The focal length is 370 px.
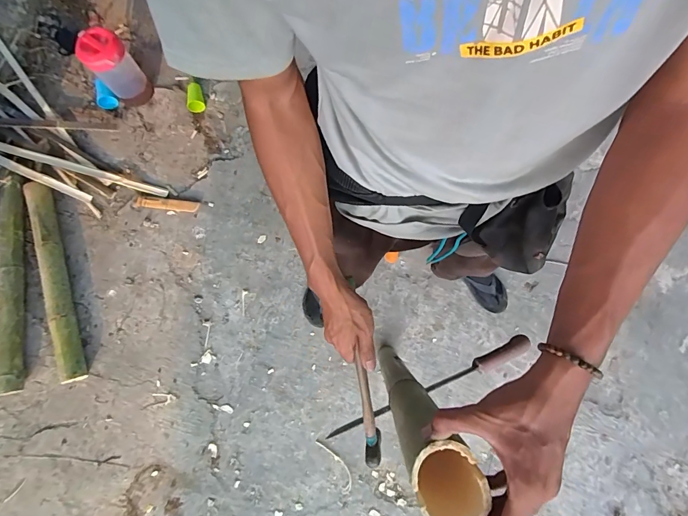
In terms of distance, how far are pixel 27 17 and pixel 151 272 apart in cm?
132.6

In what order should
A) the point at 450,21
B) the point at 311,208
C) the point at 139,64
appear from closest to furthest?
the point at 450,21
the point at 311,208
the point at 139,64

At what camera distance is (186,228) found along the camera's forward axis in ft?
4.97

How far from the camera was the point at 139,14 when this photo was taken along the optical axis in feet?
5.86

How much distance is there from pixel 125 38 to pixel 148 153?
0.60 meters

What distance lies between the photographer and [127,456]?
4.387ft

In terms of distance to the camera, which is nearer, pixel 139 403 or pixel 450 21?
pixel 450 21

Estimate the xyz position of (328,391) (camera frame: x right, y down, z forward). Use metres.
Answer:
(-0.056, 0.485, 1.357)

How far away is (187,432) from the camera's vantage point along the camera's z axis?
134.4 centimetres

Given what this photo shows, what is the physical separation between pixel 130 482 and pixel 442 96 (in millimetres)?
1610

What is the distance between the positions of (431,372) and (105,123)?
1.72m

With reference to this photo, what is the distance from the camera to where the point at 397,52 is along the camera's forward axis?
246mm

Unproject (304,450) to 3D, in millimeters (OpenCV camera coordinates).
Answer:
(-139, 678, 1315)

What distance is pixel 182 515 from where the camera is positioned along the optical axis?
51.02 inches

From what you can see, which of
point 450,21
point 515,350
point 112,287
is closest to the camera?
point 450,21

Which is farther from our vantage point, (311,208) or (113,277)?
(113,277)

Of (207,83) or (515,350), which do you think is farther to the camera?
(207,83)

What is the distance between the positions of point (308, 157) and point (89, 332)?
1.43 m

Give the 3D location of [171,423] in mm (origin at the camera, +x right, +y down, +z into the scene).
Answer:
(-625, 599, 1352)

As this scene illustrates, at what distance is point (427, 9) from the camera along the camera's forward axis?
21.1 cm

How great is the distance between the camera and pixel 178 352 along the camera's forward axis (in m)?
1.41

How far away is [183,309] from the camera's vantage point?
145.0cm

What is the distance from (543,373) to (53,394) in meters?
1.70
